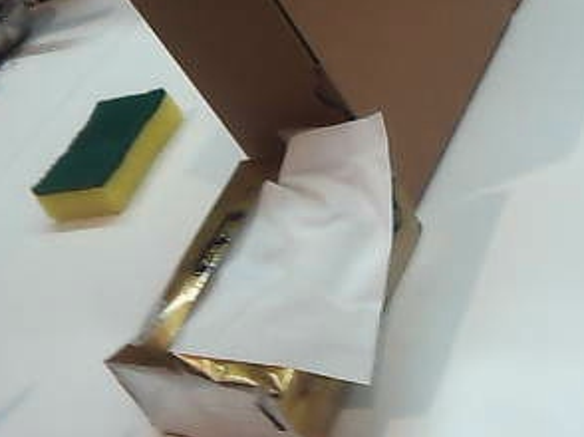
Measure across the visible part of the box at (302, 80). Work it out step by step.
Real span ≈ 18.4 cm
Opposite edges: (138, 9), (446, 143)
Apparent span = sqrt((446 - 138)^2 + (143 - 9)^2) = 336 px
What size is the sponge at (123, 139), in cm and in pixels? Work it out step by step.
Real span ≈ 11.9 cm
Opposite edges: (61, 219), (163, 89)
Apparent span = sqrt((163 - 61)^2 + (219 - 89)^2) = 165 px
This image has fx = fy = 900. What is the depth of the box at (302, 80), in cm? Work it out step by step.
Depth = focal length * real span / apparent span = 900 * 18.4 / 336 = 49.3 cm
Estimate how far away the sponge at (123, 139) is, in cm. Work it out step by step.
Depth = focal length * real span / apparent span = 900 * 11.9 / 165 = 64.9 cm
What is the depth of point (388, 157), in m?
0.43
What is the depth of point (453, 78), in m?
0.53
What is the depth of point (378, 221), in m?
0.41
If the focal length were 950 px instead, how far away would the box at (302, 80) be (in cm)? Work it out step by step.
Depth = focal length * real span / apparent span = 950 * 18.4 / 336 = 52.0 cm
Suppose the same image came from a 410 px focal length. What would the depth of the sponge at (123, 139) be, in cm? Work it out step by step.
Depth = focal length * real span / apparent span = 410 * 11.9 / 165 = 29.6 cm
